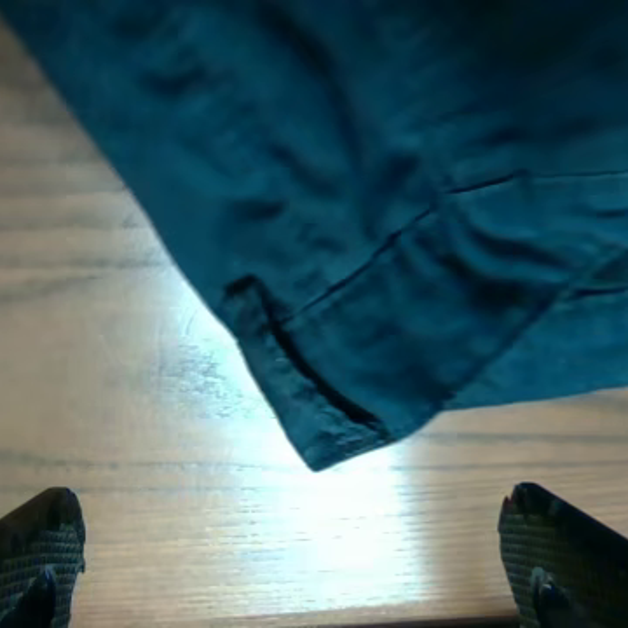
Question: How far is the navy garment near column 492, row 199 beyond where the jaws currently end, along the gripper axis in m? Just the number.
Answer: 0.050

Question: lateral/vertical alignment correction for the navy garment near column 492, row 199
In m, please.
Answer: right: 0.044 / up: 0.041

